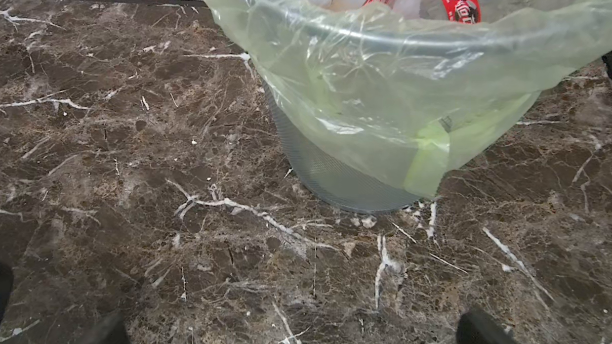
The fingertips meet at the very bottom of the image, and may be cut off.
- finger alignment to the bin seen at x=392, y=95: right 4.4 centimetres and up 3.7 centimetres
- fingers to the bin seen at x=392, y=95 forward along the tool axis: 7.5 centimetres
